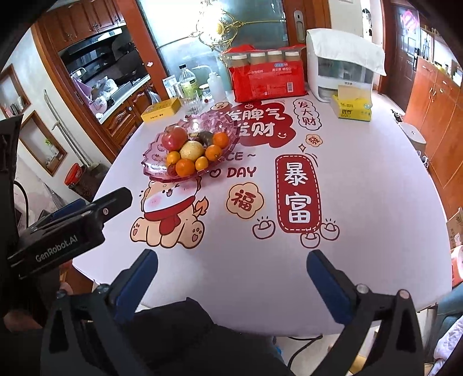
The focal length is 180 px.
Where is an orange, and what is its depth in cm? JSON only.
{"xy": [185, 166], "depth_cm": 39.3}
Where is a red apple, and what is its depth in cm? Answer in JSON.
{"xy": [174, 138], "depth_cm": 39.2}
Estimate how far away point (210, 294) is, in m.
0.288
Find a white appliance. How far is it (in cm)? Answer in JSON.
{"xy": [344, 67], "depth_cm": 39.1}
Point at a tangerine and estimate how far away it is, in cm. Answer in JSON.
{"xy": [220, 138], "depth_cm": 41.4}
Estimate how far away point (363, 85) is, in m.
0.407
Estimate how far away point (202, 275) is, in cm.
31.0
